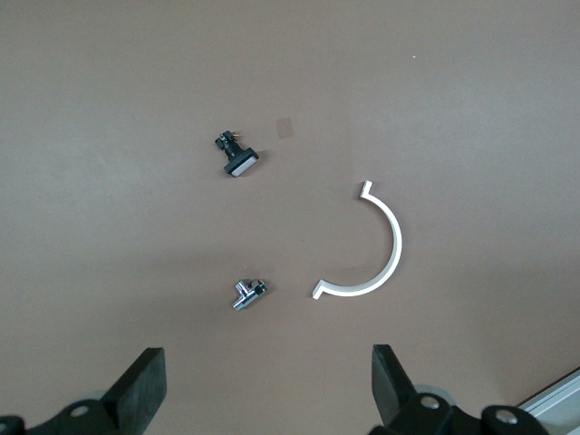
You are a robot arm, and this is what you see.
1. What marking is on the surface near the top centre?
A faint brownish rectangular patch
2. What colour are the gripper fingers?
The gripper fingers are black.
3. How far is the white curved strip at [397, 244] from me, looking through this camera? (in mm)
519
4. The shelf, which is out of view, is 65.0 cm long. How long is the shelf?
65.0 cm
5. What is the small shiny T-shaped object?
It looks like a small metal T-shaped fitting.
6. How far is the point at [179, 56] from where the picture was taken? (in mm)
526
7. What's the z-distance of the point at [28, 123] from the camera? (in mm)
551
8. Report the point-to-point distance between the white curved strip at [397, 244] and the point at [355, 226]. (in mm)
67
